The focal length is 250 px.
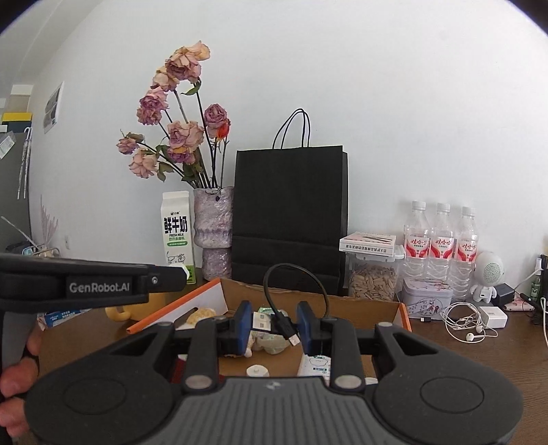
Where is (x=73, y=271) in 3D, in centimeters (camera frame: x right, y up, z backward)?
(-7.7, -0.9, -7.5)

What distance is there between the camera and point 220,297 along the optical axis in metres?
0.463

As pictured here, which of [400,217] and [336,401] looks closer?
[336,401]

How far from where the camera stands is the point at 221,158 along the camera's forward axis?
0.685 m

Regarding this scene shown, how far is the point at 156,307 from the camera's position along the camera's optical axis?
439 mm

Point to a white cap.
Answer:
(258,370)

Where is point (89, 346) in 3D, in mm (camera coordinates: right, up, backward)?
(-310, -167, -319)

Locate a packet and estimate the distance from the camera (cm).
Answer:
(317, 366), 26.3 cm

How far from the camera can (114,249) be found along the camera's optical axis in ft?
3.231

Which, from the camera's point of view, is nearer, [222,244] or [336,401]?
[336,401]

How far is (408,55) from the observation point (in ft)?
1.446

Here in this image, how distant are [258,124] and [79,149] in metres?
1.116

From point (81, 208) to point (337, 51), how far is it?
1.368m

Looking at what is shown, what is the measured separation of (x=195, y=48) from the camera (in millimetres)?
344

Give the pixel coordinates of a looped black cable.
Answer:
(291,291)

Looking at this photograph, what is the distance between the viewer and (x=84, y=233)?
109.0cm

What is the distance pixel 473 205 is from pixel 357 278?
1.135ft

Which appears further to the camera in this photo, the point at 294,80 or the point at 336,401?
the point at 294,80

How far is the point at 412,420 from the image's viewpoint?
0.039m

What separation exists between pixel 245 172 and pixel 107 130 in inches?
33.46
